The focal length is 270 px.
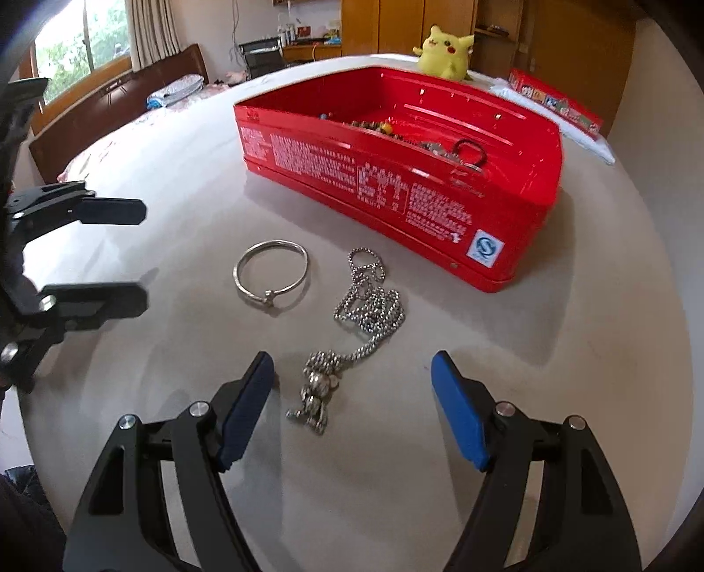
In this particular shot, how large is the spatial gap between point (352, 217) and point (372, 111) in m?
0.235

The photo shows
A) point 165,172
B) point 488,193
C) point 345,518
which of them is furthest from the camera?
point 165,172

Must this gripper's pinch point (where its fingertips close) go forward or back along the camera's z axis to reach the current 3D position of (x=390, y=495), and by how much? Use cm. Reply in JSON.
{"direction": "back", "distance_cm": 4.0}

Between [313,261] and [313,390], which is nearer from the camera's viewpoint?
[313,390]

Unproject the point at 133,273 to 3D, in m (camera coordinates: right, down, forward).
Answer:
(-0.166, -0.011, 0.153)

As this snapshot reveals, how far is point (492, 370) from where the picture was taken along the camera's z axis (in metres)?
0.121

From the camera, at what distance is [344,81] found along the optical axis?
10.04 inches

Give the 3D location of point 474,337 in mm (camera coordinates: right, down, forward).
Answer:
(65, 26, 132)

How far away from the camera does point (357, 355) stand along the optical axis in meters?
0.127

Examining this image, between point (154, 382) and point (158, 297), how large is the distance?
0.057m

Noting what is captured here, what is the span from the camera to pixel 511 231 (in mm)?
111

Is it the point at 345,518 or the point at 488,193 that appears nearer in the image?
the point at 345,518

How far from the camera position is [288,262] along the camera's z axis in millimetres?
159

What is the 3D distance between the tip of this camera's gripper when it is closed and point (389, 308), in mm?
33

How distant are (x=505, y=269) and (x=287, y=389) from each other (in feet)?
0.417

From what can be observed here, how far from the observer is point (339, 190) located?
0.557 ft

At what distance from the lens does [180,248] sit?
0.167 meters

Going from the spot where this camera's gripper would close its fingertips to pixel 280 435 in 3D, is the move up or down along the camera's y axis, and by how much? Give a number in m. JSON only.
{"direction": "down", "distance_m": 0.029}

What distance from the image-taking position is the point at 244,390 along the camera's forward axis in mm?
85

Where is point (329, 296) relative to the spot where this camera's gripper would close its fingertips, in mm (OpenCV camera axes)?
(-14, -32, 17)

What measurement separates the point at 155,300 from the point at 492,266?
205mm

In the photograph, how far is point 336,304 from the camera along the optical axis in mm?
143

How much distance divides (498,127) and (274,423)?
0.352 metres

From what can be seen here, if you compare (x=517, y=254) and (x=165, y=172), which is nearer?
(x=517, y=254)

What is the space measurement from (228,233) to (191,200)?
0.072 metres

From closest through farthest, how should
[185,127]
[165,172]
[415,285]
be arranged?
[415,285] < [165,172] < [185,127]

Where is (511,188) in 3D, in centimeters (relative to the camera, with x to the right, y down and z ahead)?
(15.3, -9.7, 21.7)
